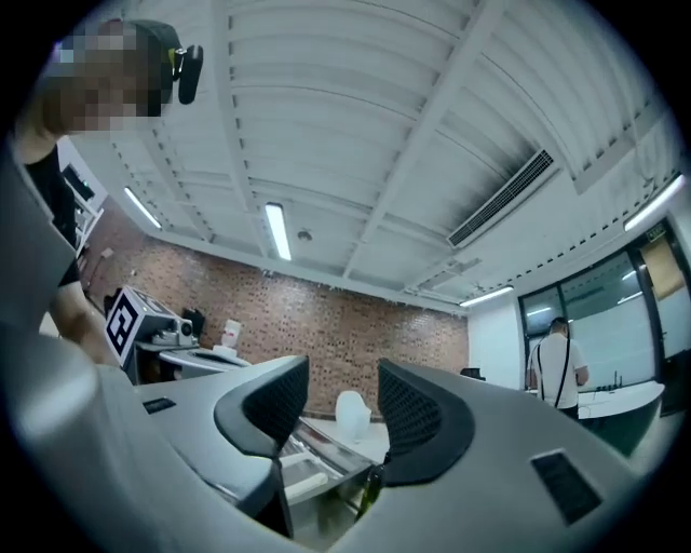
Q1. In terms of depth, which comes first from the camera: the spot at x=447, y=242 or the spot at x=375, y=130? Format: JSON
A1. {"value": "spot at x=375, y=130"}

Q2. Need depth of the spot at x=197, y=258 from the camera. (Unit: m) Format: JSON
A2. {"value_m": 3.71}

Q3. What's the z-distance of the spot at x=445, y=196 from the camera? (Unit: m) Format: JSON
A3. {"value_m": 1.92}

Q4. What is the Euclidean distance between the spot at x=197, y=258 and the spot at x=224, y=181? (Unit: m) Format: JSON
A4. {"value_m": 2.76}

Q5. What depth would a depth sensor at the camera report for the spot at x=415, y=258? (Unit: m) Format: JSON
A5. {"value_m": 3.38}

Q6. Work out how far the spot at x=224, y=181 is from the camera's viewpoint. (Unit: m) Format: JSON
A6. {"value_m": 2.25}

